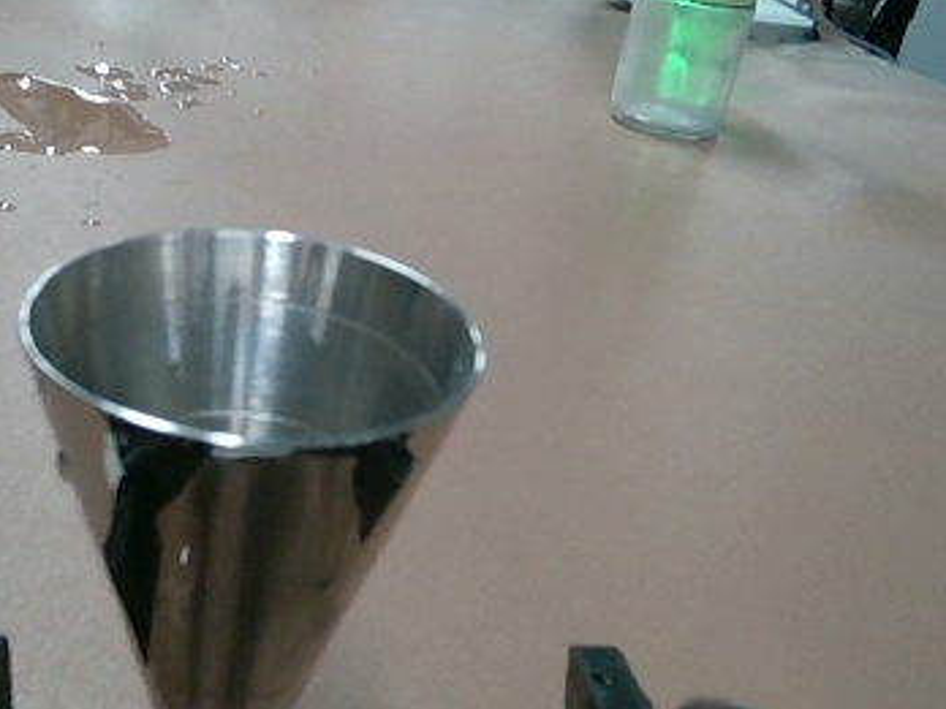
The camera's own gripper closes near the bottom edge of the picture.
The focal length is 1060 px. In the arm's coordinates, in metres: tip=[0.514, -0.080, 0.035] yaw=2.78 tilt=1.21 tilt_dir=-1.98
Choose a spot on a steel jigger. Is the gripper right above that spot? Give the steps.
Steel jigger: at (251, 460)
Spot straight below the gripper: (287, 705)
Error right in the picture ≈ -0.007 m
Error up in the picture ≈ -0.044 m (measured parallel to the ground, though from here the point appears above the landing spot)
Picture right, in the arm's axes = (cos(yaw), sin(yaw)) = (cos(2.78), sin(2.78)) = (-0.935, 0.354)
Picture up, in the arm's axes = (-sin(yaw), cos(yaw)) = (-0.354, -0.935)
Move = error right × picture right + error up × picture up = -0.007 × (-0.935, 0.354) + (-0.044) × (-0.354, -0.935) = (0.022, 0.039) m
Goal = tip + move = (0.514, -0.080) + (0.022, 0.039) = (0.536, -0.041) m
Length of the move = √(0.022² + 0.039²) = 0.045 m
Lined up (within 0.02 m)? 0.045 ≥ 0.02, so no
